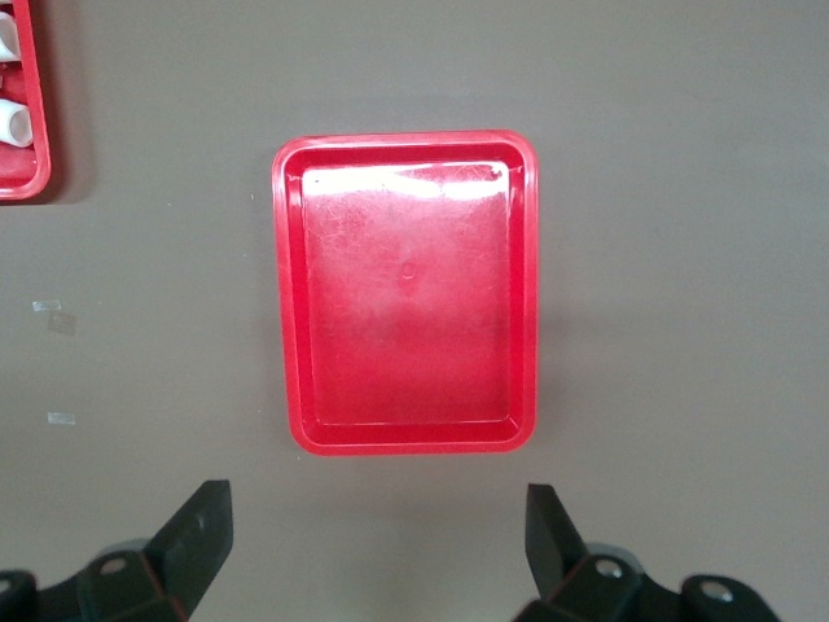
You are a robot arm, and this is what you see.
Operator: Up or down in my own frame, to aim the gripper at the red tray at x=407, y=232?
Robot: up
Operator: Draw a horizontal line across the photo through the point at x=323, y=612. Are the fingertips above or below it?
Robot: above
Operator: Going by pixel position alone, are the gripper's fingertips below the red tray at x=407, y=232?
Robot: yes
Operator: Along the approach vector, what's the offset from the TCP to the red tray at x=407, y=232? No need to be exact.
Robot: about 38 cm
